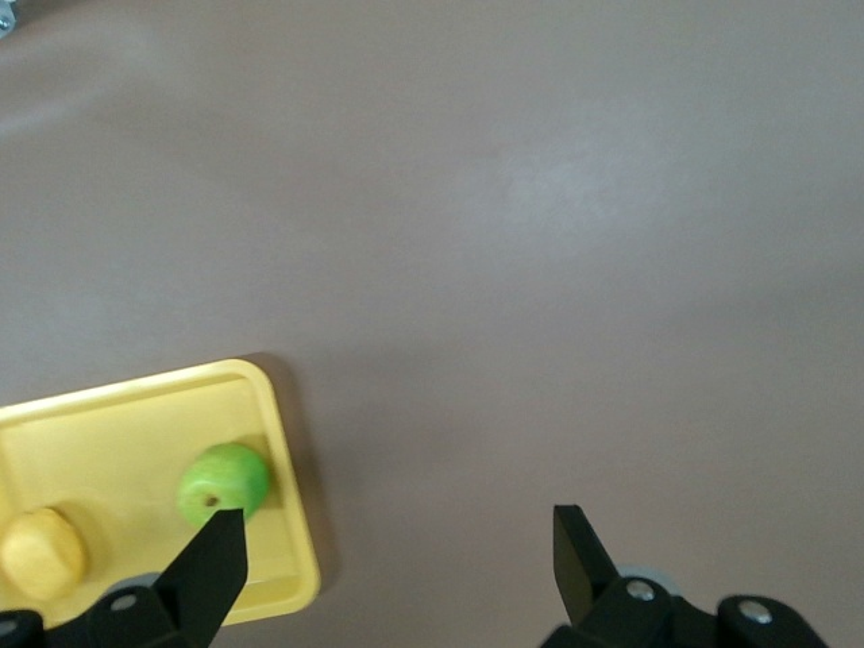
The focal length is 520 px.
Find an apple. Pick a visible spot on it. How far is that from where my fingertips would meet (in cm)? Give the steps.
Where the fingertips would meet: at (400, 516), depth ≈ 16.4 cm
Apple: at (222, 483), depth ≈ 47.1 cm
Forward = object depth - fingertip depth = 47.1 - 16.4 = 30.7 cm
Right of the fingertips ≈ -18.2 cm
Down from the fingertips ≈ 8.3 cm
Total distance = √(forward² + right² + down²) = √(30.7² + (-18.2)² + 8.3²) = 36.6 cm
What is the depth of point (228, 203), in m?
0.51
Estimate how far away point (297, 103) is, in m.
0.50
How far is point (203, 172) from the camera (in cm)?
50.6
